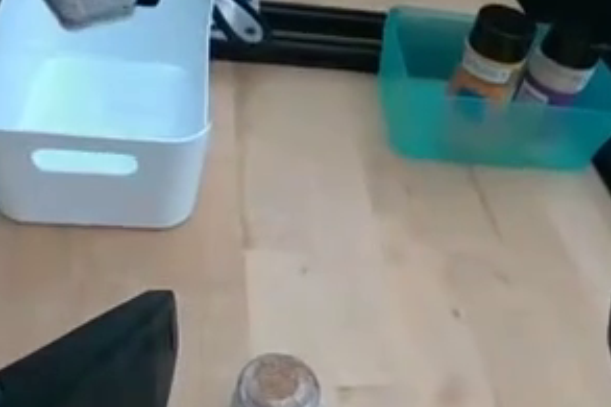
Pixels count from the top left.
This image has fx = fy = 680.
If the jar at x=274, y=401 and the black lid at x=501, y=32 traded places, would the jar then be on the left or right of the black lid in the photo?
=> right
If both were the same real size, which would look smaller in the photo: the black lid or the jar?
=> the black lid
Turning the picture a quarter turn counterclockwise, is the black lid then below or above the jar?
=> above
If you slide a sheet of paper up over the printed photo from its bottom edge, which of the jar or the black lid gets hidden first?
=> the jar
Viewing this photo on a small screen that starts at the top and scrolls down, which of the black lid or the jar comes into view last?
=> the jar
